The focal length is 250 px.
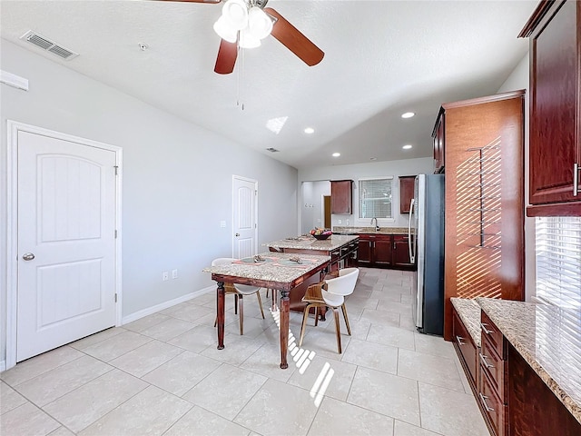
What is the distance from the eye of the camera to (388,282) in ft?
15.9

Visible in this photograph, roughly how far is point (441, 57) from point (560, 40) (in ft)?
4.15

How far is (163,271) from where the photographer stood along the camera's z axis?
3434mm

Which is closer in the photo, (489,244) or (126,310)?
(489,244)

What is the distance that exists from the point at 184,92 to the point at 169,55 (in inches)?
27.1

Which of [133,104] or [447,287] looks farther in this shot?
[133,104]

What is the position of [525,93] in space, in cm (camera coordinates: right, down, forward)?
(210, -111, 219)

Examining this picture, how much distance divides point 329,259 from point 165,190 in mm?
2436

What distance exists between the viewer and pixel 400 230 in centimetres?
619

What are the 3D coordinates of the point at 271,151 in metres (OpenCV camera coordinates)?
(-0.42, -1.49, 5.50)

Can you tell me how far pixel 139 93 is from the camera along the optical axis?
2.92 meters

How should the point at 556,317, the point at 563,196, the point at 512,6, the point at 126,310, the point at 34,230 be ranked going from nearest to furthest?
the point at 563,196 < the point at 556,317 < the point at 512,6 < the point at 34,230 < the point at 126,310

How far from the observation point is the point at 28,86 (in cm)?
220

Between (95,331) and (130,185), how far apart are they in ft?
5.52

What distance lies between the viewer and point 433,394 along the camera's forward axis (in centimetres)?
178

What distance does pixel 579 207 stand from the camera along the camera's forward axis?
3.31ft

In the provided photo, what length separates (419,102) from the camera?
3.12 m

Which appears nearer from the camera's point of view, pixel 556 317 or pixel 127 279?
pixel 556 317

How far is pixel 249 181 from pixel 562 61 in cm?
460

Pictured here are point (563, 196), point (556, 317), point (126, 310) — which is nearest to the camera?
point (563, 196)

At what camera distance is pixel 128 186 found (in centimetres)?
300

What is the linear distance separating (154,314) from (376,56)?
3875mm

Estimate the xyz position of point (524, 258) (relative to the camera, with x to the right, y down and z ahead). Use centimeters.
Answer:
(213, 37, 224)
